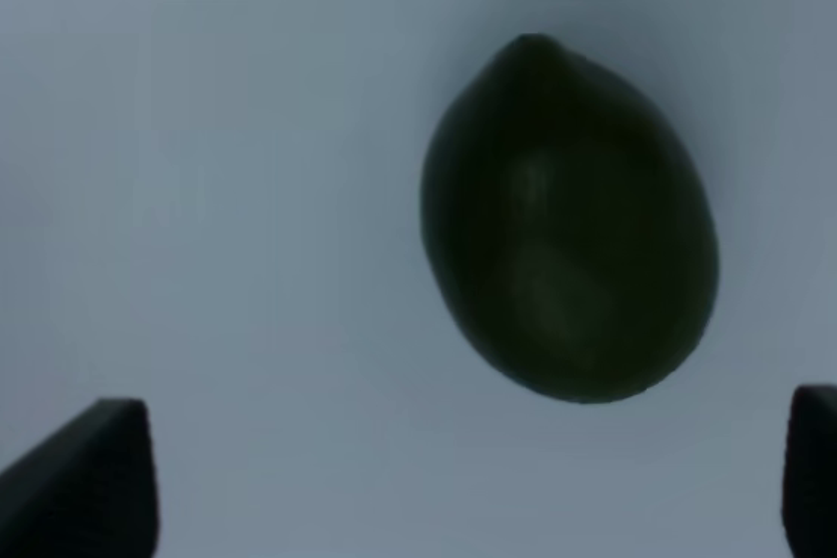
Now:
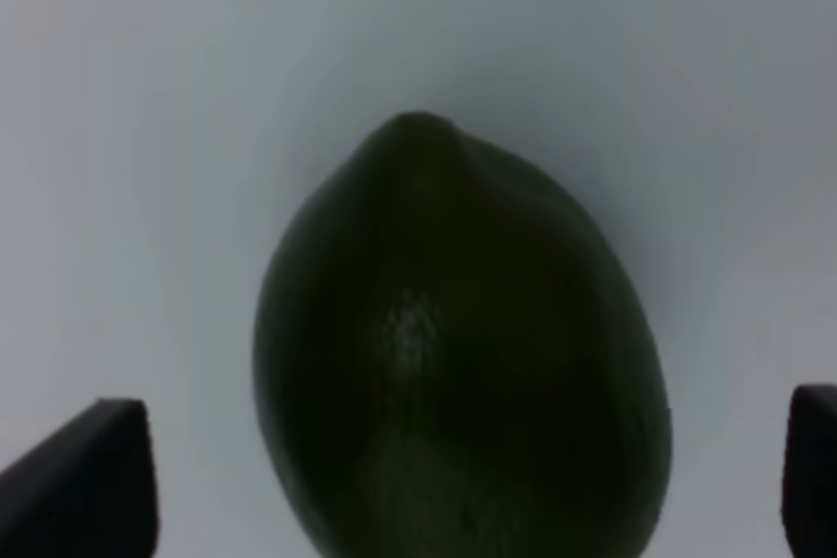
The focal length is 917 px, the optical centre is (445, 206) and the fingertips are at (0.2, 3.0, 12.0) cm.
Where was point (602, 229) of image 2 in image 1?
[669, 118]
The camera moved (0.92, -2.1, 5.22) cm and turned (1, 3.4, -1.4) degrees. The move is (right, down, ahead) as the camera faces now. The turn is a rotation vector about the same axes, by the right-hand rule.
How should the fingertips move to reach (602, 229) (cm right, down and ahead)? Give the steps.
In image 1: (669, 118)
Lens distortion: small
Without the rotation = (669, 118) rotated by (-1, -3.4, 1.4) degrees = (614, 140)
Shift in y = 140 - 229 = -89 px
Pixels from centre = 140 - 206 = -66 px
Depth = (focal length * move down - pixels from centre * move ahead) / shift = (917 * (-2.1) - (-66) * 5.22) / (-89) = (-1925.7 - (-344.52)) / (-89) = -1581.18 / (-89) = 17.8 cm
Right of the camera = (x - centre x) * depth / focal length = (602 - 445) * 17.8 / 917 = 3.0 cm
Down from the camera = (y - centre y) * depth / focal length = (229 - 206) * 17.8 / 917 = 0.4 cm
Offset = (right, down, depth) - fingertips = (3.0, 0.4, 17.8) - (0.2, 3.0, 12.0) = (2.8, -2.6, 5.8) cm
Would closing now pinch that exact spot? no
